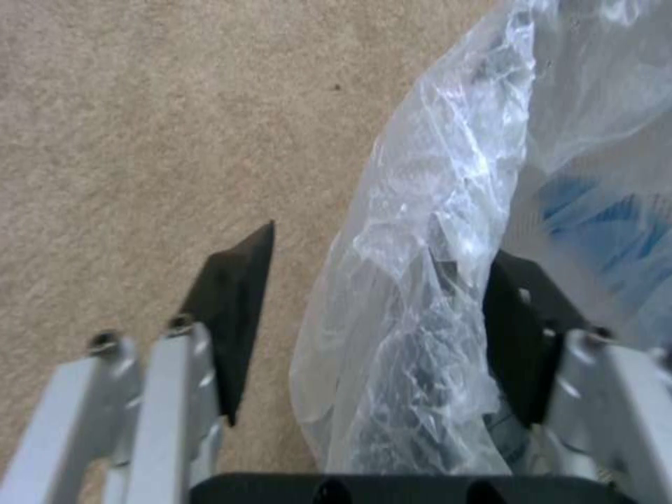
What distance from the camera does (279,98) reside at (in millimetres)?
341

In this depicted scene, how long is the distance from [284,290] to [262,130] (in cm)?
12.1

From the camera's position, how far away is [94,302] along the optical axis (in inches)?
10.97

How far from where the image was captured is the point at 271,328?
294 mm

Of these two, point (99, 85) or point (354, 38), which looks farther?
point (354, 38)

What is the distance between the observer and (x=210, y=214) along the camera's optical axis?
30.7cm

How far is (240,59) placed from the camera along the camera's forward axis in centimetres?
34.4

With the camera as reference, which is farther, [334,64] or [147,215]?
[334,64]

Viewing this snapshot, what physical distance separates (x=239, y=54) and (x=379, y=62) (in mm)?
146

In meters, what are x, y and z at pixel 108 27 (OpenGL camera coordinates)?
(-0.224, 0.169, -0.332)

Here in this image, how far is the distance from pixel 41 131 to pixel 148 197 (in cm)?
10.6

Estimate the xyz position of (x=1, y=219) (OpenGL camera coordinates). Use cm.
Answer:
(-28.0, 2.3, -28.1)

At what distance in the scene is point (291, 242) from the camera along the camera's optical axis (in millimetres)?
312

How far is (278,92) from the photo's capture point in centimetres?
34.2

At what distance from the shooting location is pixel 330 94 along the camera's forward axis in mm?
350

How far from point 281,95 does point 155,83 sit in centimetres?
12.1
